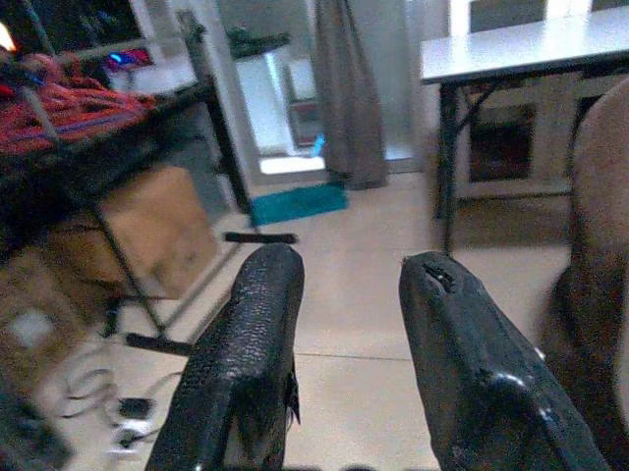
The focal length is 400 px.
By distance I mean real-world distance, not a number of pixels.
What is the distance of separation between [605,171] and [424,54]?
686mm

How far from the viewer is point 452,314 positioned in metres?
0.070

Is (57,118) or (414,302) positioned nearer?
(414,302)

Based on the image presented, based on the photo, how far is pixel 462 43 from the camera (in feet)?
3.766

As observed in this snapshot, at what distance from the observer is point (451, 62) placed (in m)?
0.952

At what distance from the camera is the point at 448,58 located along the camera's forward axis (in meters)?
0.996

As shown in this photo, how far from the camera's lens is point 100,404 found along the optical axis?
1083 mm

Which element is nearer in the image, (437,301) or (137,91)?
(437,301)

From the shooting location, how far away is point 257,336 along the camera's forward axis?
63mm

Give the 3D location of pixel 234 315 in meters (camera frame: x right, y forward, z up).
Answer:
(-0.014, 0.067, -0.013)

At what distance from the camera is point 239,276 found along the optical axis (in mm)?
84

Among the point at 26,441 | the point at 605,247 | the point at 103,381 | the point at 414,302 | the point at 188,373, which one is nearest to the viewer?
the point at 188,373

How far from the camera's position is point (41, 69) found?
0.893 m

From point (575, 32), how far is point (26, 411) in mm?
1559

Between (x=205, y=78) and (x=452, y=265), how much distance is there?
1618 mm

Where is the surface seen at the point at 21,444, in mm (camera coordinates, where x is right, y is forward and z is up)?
(-656, 885, -463)

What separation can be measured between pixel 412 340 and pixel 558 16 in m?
1.501

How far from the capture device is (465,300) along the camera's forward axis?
0.071m

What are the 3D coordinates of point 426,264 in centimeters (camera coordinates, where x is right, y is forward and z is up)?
(2.4, 8.9, -0.7)

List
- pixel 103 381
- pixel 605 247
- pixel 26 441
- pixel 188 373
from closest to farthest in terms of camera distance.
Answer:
1. pixel 188 373
2. pixel 605 247
3. pixel 26 441
4. pixel 103 381
